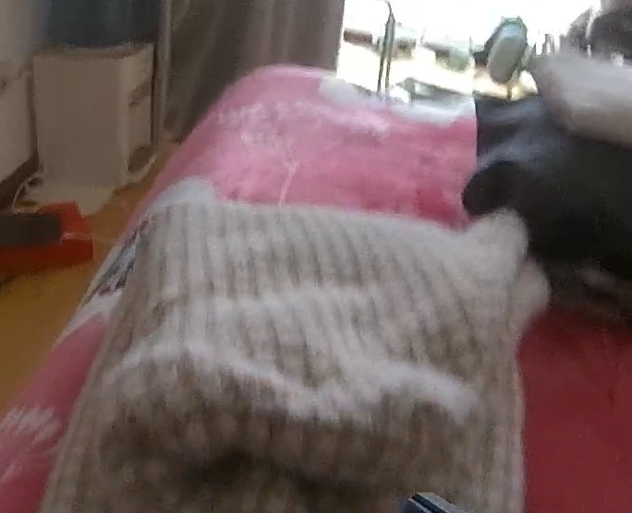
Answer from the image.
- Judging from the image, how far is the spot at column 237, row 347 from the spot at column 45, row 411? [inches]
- About 6.5 inches
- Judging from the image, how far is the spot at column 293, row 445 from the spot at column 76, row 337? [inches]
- About 9.8 inches
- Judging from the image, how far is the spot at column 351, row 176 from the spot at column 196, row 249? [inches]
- About 13.3 inches
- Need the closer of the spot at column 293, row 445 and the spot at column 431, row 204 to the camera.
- The spot at column 293, row 445
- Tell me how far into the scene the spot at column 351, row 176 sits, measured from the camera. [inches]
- About 26.4 inches
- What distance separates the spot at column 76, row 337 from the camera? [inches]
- About 16.8 inches
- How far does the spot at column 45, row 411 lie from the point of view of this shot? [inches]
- About 14.1 inches
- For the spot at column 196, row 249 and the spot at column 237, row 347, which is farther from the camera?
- The spot at column 196, row 249
